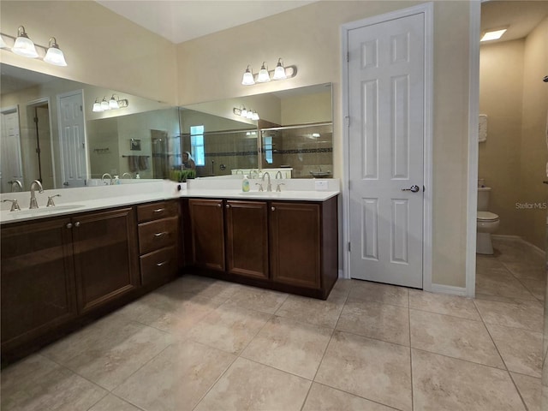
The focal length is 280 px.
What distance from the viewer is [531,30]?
323cm

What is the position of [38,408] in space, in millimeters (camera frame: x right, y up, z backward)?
(-1062, -915, -1244)

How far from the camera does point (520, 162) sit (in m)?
3.56

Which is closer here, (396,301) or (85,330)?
(85,330)

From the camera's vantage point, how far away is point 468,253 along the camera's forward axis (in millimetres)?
2193

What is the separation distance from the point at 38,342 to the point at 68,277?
39 cm

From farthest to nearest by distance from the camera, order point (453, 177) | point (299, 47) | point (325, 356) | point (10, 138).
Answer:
point (299, 47), point (453, 177), point (10, 138), point (325, 356)

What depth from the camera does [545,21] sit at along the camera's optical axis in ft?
9.68

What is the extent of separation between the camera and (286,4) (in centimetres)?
255

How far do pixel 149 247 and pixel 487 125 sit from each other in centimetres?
440

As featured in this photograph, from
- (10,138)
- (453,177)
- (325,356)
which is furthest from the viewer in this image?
(453,177)

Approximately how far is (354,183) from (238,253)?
1.24 m

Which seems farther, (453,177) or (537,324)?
(453,177)

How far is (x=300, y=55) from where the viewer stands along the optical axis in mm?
2617

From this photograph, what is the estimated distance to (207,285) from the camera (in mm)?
2553

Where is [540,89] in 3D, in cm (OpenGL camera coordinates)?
(296, 129, -306)

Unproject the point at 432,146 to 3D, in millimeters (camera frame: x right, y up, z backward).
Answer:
(1280, 472, -2219)

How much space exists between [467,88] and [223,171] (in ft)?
7.72

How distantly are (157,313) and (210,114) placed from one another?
7.11 feet

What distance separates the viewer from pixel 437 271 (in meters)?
2.31

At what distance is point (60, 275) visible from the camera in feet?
5.63

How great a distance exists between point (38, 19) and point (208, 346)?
8.56 feet
